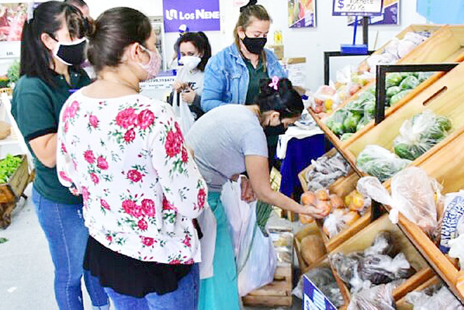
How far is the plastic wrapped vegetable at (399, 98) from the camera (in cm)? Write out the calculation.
Edges: (389, 105), (412, 89)
True size ≈ 11.6 cm
Size in the image = √((412 − 389)² + (105 − 89)²) = 28 px
Focal length ≈ 420 px
Distance = focal length × true size ÷ size in the image = 420 × 11.6 ÷ 28 = 174.0 cm
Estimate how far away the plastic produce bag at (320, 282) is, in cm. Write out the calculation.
Edges: (292, 293), (341, 293)
True size ≈ 25.3 cm
Size in the image = 341 − 292 = 49 px
Distance = focal length × true size ÷ size in the image = 420 × 25.3 ÷ 49 = 216.9 cm
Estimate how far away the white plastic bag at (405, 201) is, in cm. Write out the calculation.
Edges: (356, 189), (441, 189)
True size ≈ 22.2 cm
Size in the image = 441 − 356 = 85 px
Distance = focal length × true size ÷ size in the image = 420 × 22.2 ÷ 85 = 109.7 cm
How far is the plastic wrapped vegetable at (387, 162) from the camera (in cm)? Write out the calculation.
Edges: (356, 167), (411, 162)
True size ≈ 18.6 cm
Size in the image = √((411 − 356)² + (167 − 162)²) = 55 px
Distance = focal length × true size ÷ size in the image = 420 × 18.6 ÷ 55 = 142.0 cm
